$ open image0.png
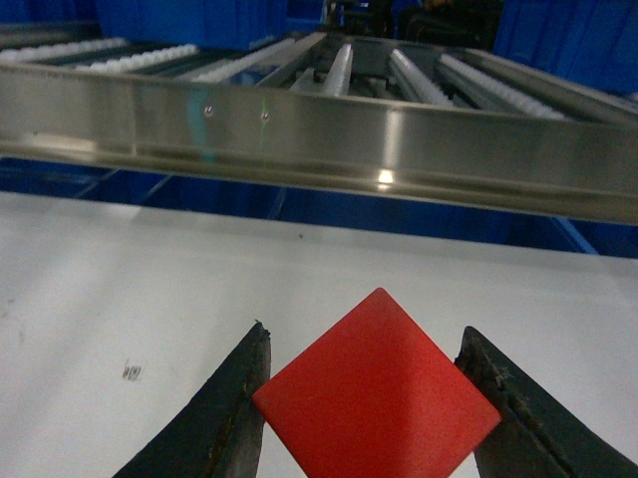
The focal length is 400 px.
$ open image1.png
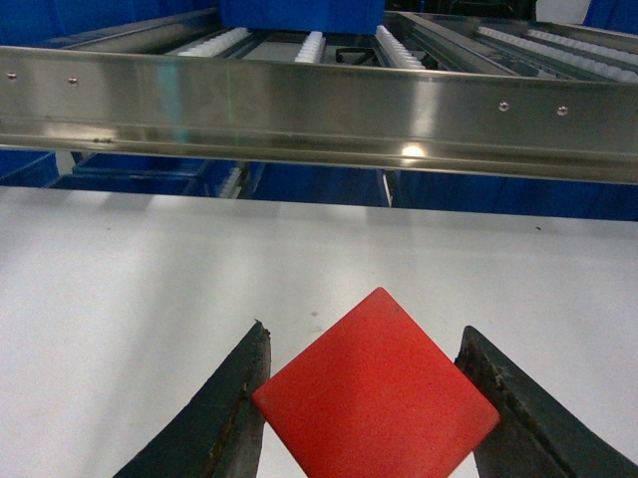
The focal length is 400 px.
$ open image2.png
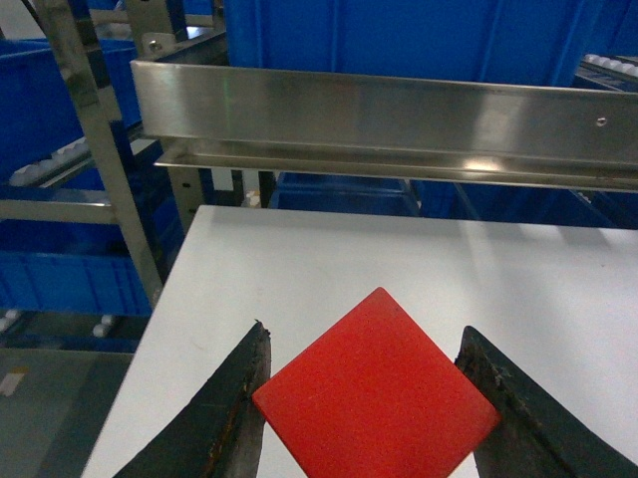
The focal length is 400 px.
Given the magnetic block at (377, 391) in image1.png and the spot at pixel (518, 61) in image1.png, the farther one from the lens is the spot at pixel (518, 61) in image1.png.
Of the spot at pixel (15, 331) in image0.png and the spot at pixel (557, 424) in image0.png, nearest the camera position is the spot at pixel (557, 424) in image0.png.
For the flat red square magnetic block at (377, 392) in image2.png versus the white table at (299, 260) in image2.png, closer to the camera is the flat red square magnetic block.
